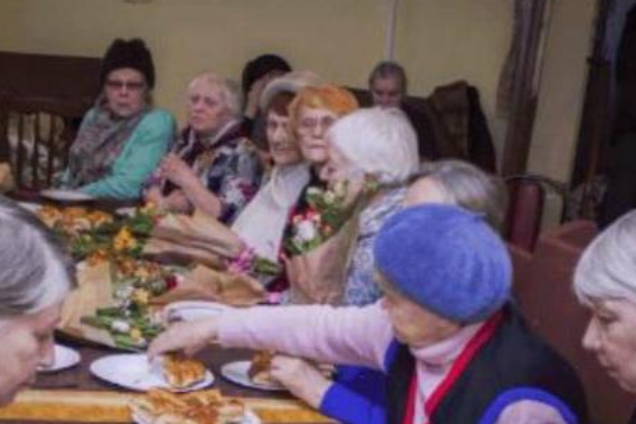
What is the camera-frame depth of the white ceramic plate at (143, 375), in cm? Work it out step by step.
Edges: (90, 373), (212, 373)
Actual size across the line of sight ≈ 28.8 cm
Apparent size = 212 - 90 = 122 px
Focal length ≈ 1170 px
Distance from the camera = focal length * actual size / apparent size = 1170 * 28.8 / 122 = 276.2 cm
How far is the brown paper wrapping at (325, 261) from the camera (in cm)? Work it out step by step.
Edges: (350, 219), (328, 303)
Actual size across the line of sight ≈ 25.0 cm
Apparent size = sqrt((350 - 328)^2 + (303 - 219)^2) = 87 px
Distance from the camera = focal length * actual size / apparent size = 1170 * 25.0 / 87 = 336.2 cm
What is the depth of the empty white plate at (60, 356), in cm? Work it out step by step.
Edges: (45, 360), (81, 360)
Actual size across the line of sight ≈ 8.7 cm
Apparent size = 81 - 45 = 36 px
Distance from the camera = focal length * actual size / apparent size = 1170 * 8.7 / 36 = 282.8 cm
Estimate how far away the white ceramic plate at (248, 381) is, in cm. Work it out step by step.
Edges: (219, 368), (283, 389)
Actual size across the line of sight ≈ 16.6 cm
Apparent size = sqrt((283 - 219)^2 + (389 - 368)^2) = 67 px
Distance from the camera = focal length * actual size / apparent size = 1170 * 16.6 / 67 = 289.9 cm
